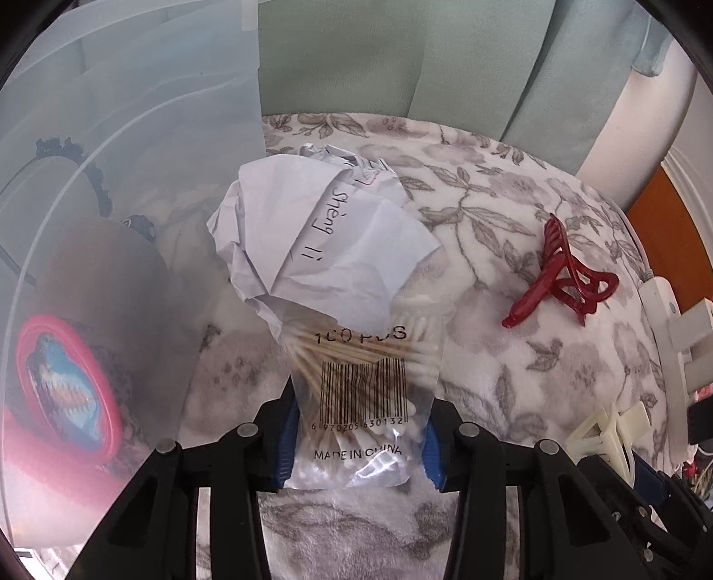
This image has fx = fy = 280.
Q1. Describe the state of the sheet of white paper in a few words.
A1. Crumpled up

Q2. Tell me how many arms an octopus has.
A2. An octopus has eight arms.

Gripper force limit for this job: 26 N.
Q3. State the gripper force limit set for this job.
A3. The gripper force limit is 26 N.

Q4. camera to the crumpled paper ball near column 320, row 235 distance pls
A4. 0.090 metres

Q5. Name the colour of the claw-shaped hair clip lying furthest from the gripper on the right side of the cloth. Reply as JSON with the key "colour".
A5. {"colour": "red"}

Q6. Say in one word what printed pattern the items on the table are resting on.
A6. Floral

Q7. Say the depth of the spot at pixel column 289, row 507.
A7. 0.096 metres

